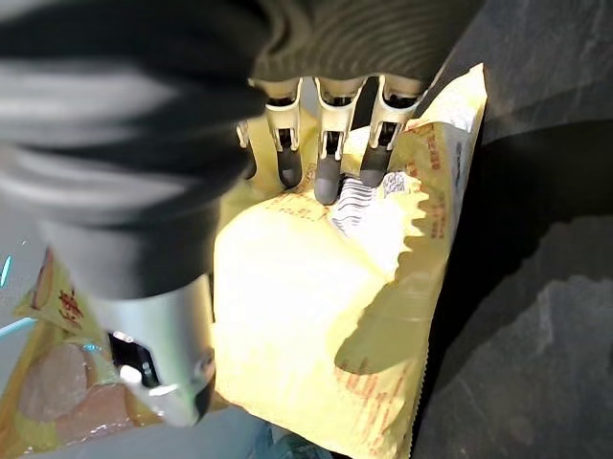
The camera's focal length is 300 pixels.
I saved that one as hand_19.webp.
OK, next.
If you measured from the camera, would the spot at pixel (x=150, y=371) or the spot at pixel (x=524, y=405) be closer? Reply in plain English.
The spot at pixel (x=150, y=371) is closest.

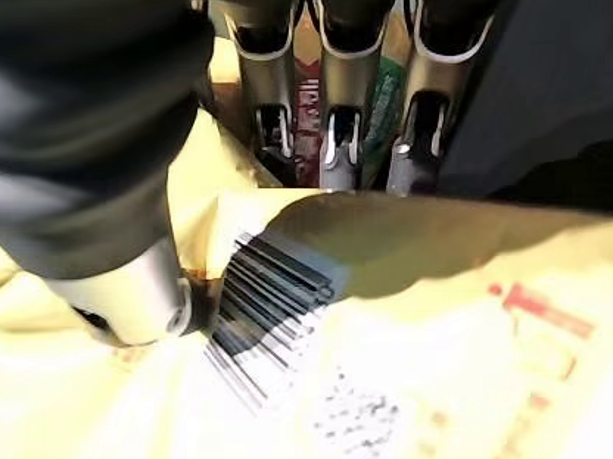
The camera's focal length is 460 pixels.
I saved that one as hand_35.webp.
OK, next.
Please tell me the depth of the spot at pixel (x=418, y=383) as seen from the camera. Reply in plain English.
I'd estimate 86 millimeters.

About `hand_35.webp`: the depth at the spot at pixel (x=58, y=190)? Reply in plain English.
Looks like 54 millimeters.

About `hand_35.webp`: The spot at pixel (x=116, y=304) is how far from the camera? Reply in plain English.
Roughly 77 millimeters from the viewpoint.

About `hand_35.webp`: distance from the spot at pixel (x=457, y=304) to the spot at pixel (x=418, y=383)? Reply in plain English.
About 16 millimeters.

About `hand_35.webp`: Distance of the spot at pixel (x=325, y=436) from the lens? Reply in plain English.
Estimated at 87 millimeters.

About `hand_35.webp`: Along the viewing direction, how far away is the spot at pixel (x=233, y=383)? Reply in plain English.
About 95 millimeters from the camera.

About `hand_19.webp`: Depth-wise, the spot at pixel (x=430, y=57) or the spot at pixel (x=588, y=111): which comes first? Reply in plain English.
The spot at pixel (x=430, y=57).

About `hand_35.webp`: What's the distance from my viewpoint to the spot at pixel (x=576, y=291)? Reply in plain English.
That's 83 millimeters.

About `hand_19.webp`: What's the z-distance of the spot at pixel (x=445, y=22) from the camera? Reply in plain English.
The camera is 65 millimeters from the spot at pixel (x=445, y=22).

